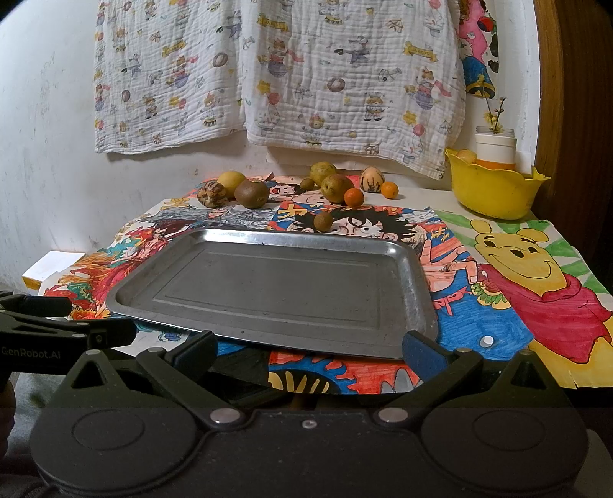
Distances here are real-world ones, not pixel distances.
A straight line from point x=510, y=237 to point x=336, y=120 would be 40.3 centimeters long.
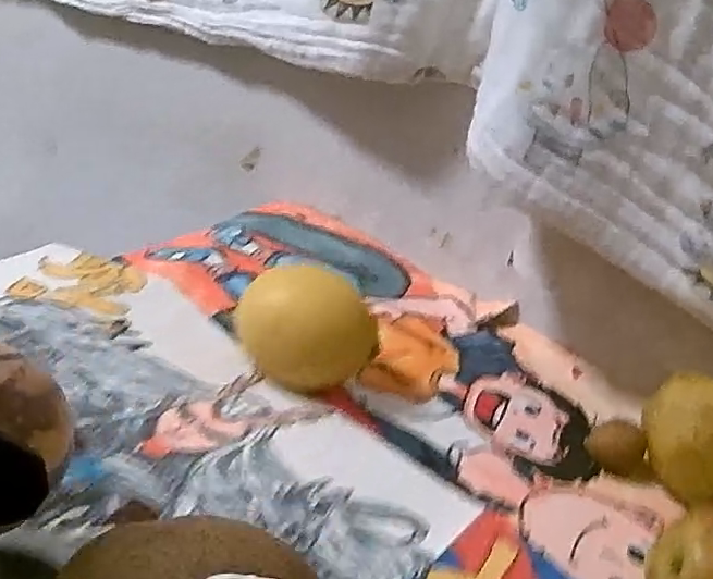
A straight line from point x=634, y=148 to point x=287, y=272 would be 16.7 centimeters long.
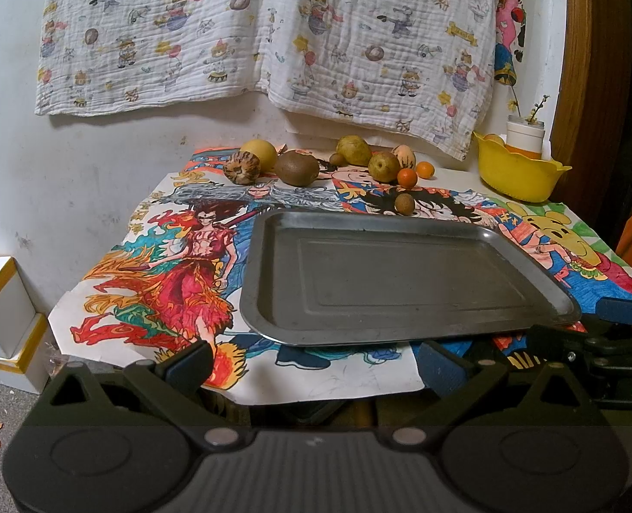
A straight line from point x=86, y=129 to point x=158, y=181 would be 21.6 centimeters long.
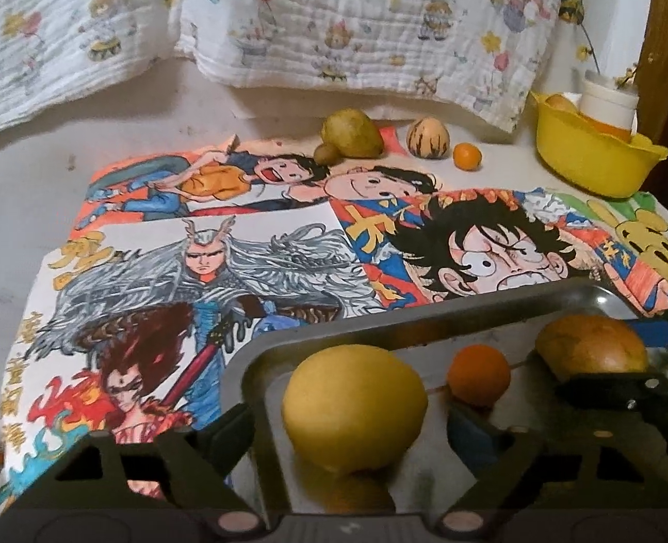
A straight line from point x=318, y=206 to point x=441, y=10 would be 29.0 centimeters long.
